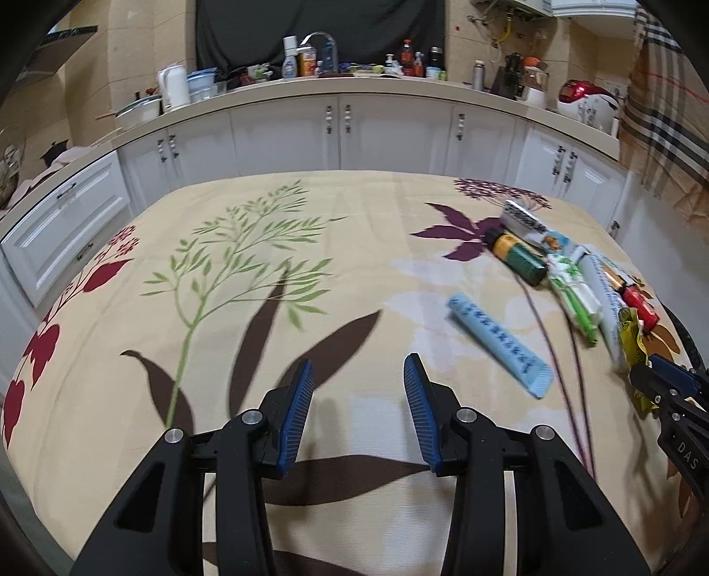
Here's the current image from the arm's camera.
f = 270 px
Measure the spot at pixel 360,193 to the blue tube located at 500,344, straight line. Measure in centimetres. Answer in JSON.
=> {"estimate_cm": 25}
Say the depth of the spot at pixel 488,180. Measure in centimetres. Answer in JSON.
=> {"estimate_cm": 103}
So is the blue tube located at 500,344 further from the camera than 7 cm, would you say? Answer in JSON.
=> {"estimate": true}
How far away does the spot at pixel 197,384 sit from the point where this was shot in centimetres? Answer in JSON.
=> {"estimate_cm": 13}
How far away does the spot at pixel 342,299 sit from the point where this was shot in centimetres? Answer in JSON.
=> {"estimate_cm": 19}
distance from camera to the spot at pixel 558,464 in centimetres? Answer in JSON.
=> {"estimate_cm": 5}
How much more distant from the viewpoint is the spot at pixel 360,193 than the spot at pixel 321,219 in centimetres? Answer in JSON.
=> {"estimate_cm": 5}
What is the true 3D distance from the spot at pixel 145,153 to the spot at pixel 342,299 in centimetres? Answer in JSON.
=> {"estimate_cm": 138}
